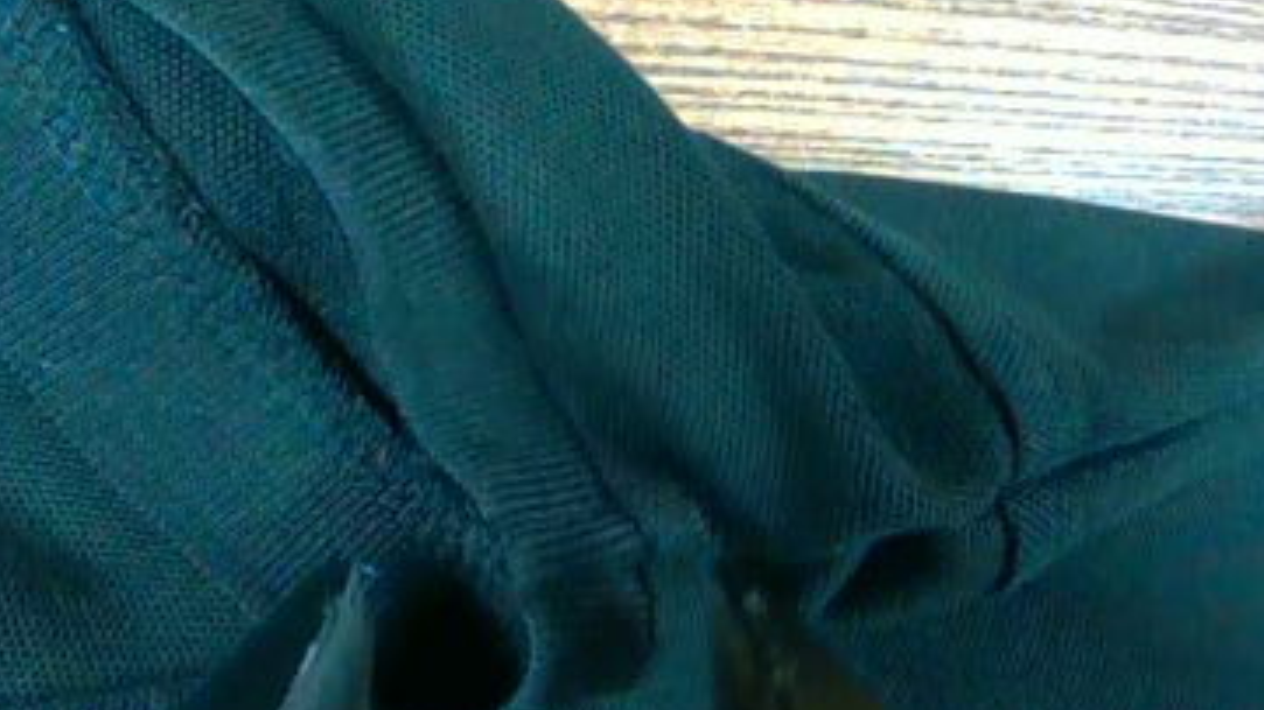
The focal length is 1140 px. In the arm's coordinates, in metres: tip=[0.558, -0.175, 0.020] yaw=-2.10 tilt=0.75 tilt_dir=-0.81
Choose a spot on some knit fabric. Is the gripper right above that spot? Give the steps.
Knit fabric: pixel (92, 253)
Spot straight below the gripper: (518, 610)
Gap right in the picture ≈ -0.040 m
Gap up in the picture ≈ 0.031 m
Picture right, in the arm's axes = (cos(yaw), sin(yaw)) = (cos(-2.10), sin(-2.10)) = (-0.505, -0.863)
Picture up, in the arm's axes = (-sin(yaw), cos(yaw)) = (0.863, -0.505)
Move = gap right × picture right + gap up × picture up = -0.040 × (-0.505, -0.863) + 0.031 × (0.863, -0.505) = (0.047, 0.019) m
New position = tip + move = (0.558, -0.175) + (0.047, 0.019) = (0.605, -0.156) m
Distance to move = √(0.047² + 0.019²) = 0.051 m
Lined up (within 0.02 m)? 0.051 ≥ 0.02, so no
